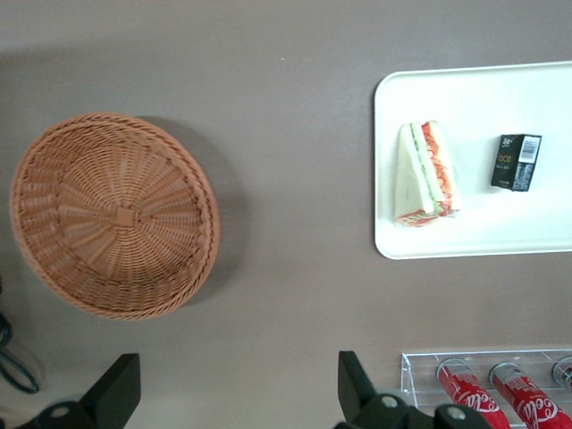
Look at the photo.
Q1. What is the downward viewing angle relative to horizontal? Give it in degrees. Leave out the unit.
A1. 78

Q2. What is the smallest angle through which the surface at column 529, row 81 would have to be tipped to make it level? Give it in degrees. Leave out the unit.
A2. 0

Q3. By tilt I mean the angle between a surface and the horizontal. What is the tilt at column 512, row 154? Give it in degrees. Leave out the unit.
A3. 87

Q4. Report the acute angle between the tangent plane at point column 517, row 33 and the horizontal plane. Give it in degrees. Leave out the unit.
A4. 0

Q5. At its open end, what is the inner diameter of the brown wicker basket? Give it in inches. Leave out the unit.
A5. 10.7

